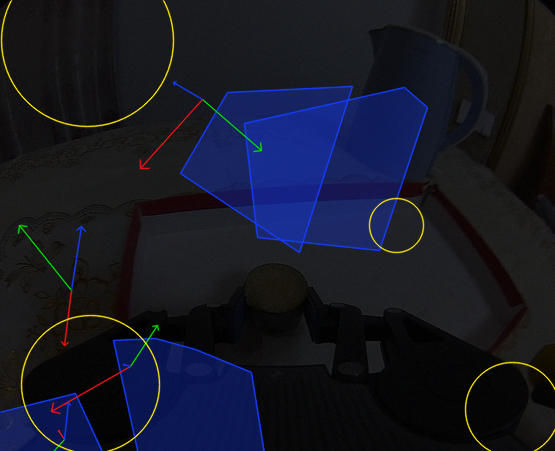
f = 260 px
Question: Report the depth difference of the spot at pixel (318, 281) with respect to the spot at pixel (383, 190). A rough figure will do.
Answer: Close to -0.06 metres.

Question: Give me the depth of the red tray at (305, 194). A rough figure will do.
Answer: 0.24 metres or so.

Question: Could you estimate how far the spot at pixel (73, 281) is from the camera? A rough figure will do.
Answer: The depth is 0.16 metres.

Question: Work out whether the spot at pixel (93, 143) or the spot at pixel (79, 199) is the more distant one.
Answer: I'd go with the spot at pixel (93, 143).

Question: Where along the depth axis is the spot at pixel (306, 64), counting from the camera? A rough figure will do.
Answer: Approximately 0.80 metres.

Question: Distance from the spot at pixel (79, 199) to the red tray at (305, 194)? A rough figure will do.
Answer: Just about 0.25 metres.

